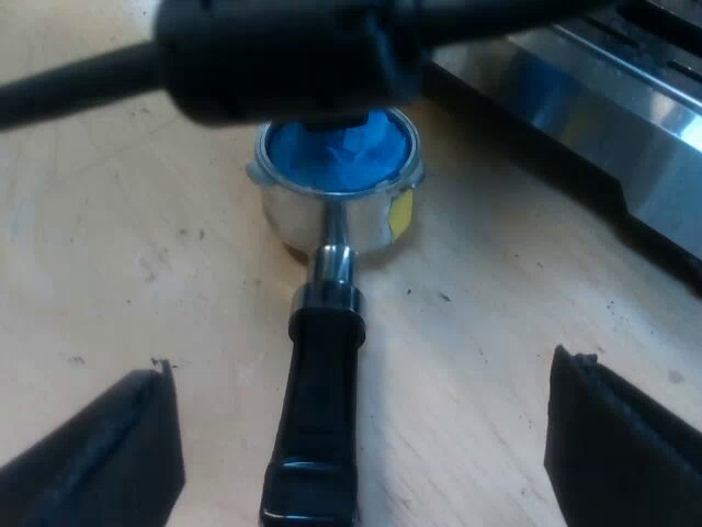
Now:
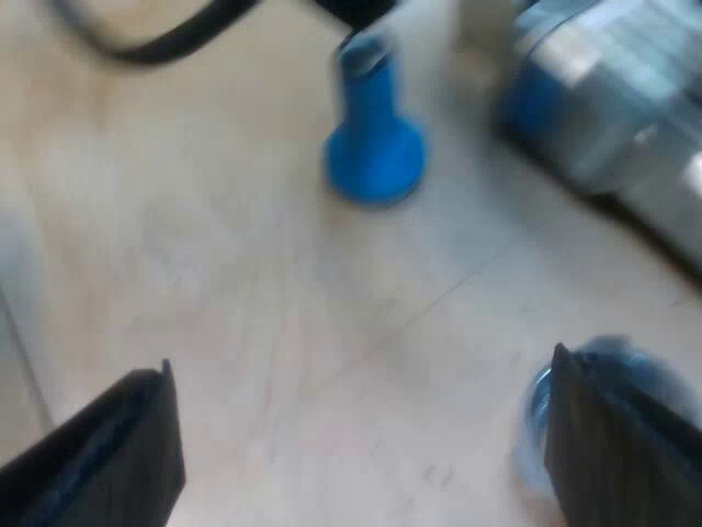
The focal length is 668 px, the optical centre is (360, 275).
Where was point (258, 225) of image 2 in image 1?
out of view
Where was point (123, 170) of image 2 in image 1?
out of view
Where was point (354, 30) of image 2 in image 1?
moved
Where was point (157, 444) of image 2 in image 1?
on the gripper
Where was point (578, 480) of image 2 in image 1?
on the gripper
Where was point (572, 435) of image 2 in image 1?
on the gripper
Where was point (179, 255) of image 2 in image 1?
out of view
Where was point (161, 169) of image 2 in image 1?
out of view
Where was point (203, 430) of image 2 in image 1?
out of view
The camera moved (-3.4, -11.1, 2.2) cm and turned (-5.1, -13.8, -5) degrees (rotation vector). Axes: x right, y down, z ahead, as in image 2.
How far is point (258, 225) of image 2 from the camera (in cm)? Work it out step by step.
Same point in image 1: out of view, so can't triangulate
Depth by eye: about 31.1 cm
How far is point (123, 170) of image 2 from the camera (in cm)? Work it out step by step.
Same point in image 1: out of view, so can't triangulate
Depth by eye: about 33.6 cm
